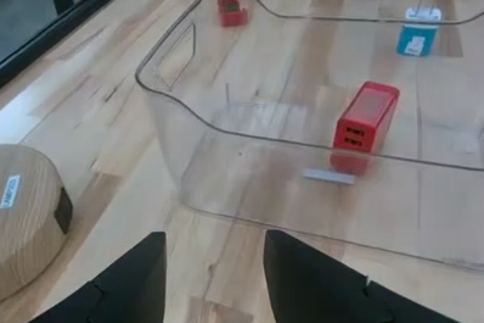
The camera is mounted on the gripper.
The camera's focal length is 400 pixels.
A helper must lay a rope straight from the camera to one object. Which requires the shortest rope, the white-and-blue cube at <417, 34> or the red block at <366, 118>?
the red block
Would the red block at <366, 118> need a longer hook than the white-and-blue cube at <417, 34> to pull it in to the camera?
no
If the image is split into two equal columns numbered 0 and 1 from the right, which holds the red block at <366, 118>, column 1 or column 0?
column 0
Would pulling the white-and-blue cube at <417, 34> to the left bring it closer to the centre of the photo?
yes
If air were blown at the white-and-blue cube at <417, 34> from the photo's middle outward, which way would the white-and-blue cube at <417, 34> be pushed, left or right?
right
